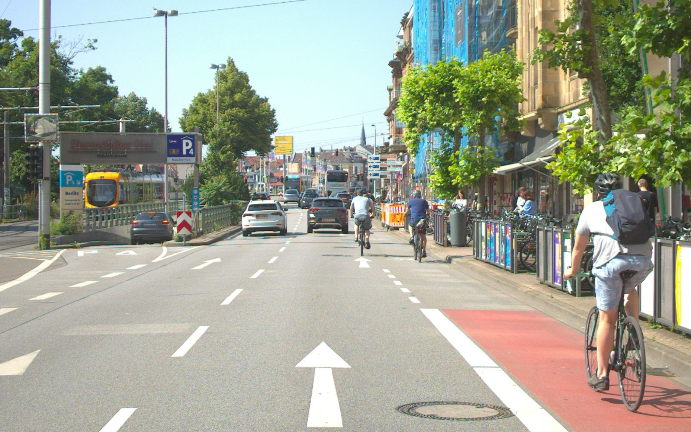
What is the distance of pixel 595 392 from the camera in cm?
1073

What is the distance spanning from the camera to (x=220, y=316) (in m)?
17.3

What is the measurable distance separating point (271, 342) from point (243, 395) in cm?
372

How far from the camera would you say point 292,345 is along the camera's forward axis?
44.9 feet

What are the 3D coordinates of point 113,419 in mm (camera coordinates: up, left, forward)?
(-1447, 1655, 9106)

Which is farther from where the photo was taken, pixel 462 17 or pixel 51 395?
pixel 462 17

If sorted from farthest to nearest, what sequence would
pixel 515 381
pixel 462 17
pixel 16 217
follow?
pixel 16 217
pixel 462 17
pixel 515 381

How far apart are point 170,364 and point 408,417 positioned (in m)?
3.68

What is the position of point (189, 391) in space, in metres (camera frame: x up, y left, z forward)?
(-1.44, 1.29, 10.53)

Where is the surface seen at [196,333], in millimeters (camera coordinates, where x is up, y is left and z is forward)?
(-1395, 1777, 15226)

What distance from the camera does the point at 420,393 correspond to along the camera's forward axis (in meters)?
10.5

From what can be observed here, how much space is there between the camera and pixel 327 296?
20577mm

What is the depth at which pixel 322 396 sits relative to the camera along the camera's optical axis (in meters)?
10.1

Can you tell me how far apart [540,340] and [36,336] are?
235 inches

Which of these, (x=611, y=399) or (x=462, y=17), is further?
(x=462, y=17)

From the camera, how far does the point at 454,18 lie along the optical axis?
199 feet

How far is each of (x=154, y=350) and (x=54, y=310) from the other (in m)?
5.89

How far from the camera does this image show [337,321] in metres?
16.4

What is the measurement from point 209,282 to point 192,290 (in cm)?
216

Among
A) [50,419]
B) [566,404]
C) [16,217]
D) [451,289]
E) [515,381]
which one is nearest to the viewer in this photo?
[50,419]

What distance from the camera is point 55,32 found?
41708 millimetres

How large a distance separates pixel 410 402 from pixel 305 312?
7.74 metres
